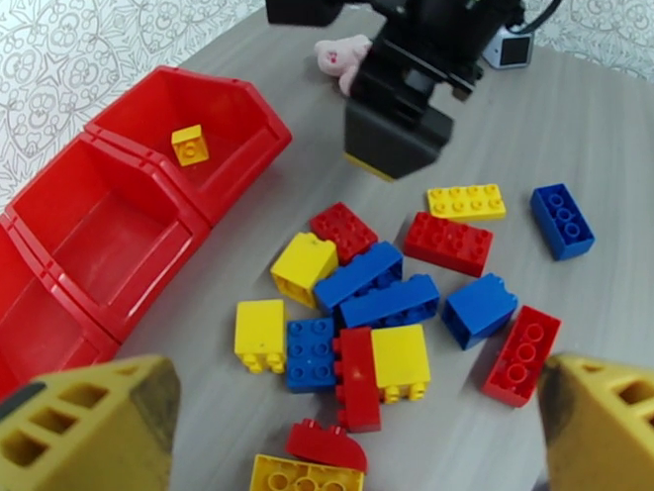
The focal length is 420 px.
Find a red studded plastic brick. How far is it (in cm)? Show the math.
Pixel: (438, 242)
Endpoints: (408, 231), (487, 255)
Size in the image = sqrt((487 - 408)**2 + (255 - 231)**2) = 83 px
Physical size ~ 6.1 cm
Distance from the camera = focal length * physical size / size in the image = 420 * 6.1 / 83 = 30.9 cm
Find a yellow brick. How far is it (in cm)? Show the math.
Pixel: (310, 258)
Endpoints: (281, 253), (324, 277)
Size in the image = sqrt((324 - 281)**2 + (277 - 253)**2) = 49 px
Physical size ~ 3.6 cm
Distance from the camera = focal length * physical size / size in the image = 420 * 3.6 / 49 = 30.9 cm
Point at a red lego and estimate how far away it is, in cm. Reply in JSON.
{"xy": [510, 383], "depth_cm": 22.2}
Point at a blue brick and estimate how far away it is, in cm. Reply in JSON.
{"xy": [568, 235], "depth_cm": 29.1}
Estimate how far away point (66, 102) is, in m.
0.442
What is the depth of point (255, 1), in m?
0.712
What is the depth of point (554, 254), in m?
0.301
